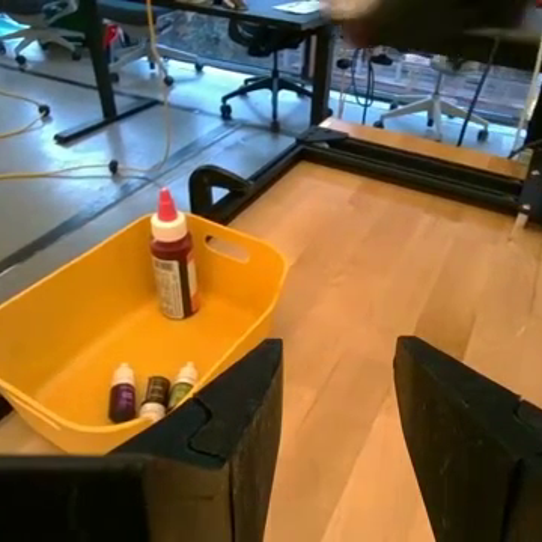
(1) To move the yellow plastic bin @ column 82, row 324 away from the middle of the image, do I slide it left or right?
Solution: left
(2) If only the right half of the picture were kept, would the part of the yellow plastic bin @ column 82, row 324 be cropped out?
Solution: yes
